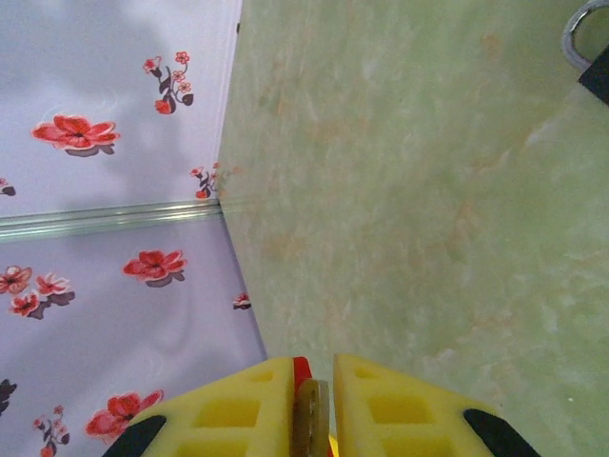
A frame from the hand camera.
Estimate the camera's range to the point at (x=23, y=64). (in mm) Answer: 484 millimetres
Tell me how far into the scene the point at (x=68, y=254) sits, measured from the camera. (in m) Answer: 0.701 metres
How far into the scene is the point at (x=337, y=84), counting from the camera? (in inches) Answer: 13.0 inches
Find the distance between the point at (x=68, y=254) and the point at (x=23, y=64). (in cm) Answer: 35.3 centimetres
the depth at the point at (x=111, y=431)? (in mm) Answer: 566 millimetres
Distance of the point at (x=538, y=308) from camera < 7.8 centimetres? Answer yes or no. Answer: No
